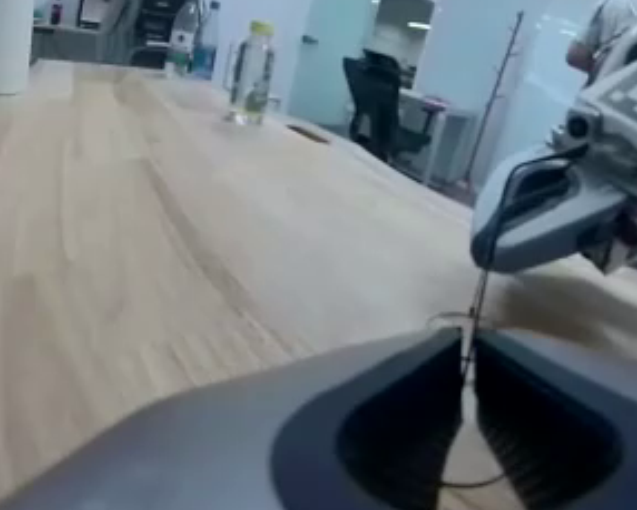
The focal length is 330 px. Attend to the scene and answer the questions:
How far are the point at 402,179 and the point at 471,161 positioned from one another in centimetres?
286.3

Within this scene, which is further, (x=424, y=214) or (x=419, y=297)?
(x=424, y=214)

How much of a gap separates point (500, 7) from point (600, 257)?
3406 millimetres

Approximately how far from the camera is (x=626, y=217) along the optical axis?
5.96 inches

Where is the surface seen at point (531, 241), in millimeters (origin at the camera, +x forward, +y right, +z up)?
(163, 116, 3)

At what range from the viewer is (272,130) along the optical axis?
0.595 meters

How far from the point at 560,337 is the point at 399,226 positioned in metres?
0.183

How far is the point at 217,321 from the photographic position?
195 mm

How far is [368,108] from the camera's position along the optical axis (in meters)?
2.276

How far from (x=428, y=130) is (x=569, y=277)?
265.5 cm

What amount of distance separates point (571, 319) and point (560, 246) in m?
0.089

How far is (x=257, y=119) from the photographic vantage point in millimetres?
601

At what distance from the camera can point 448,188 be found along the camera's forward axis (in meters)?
2.950

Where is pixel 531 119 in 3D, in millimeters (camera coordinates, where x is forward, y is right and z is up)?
(2318, 1779, 1153)

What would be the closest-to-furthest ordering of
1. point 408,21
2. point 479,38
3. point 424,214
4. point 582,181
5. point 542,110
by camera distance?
point 582,181 < point 424,214 < point 542,110 < point 479,38 < point 408,21

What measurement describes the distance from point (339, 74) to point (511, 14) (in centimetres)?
222.9

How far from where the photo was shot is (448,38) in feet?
9.123

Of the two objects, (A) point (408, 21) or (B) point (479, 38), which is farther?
(A) point (408, 21)

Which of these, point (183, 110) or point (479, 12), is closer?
point (183, 110)

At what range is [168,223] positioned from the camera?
0.272m

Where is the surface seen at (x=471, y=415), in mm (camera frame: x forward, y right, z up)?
(157, 69, -85)

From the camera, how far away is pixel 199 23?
2.982 ft

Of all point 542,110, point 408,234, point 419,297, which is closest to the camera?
point 419,297
